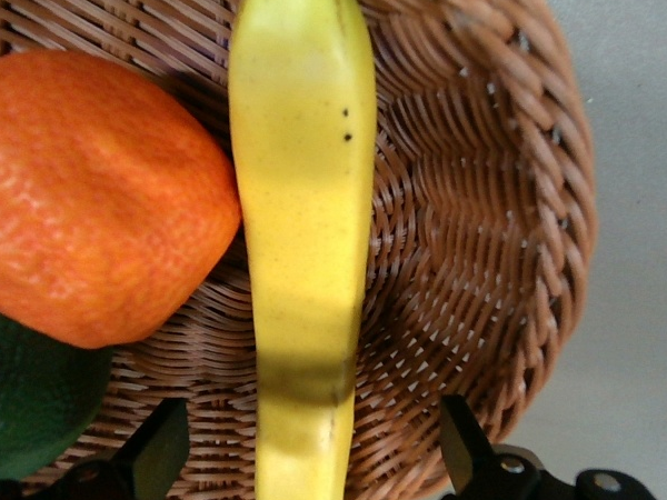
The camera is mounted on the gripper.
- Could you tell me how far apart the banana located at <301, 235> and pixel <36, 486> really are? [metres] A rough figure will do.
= 0.15
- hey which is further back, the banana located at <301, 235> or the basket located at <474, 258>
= basket
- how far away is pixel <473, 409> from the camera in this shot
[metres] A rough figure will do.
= 0.14
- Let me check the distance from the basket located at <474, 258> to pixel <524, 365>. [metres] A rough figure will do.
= 0.04
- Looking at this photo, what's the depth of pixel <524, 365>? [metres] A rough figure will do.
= 0.13
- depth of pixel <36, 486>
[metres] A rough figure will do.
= 0.17
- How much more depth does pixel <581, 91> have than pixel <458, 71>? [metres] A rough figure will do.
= 0.06
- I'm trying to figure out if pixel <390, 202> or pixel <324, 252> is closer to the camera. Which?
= pixel <324, 252>
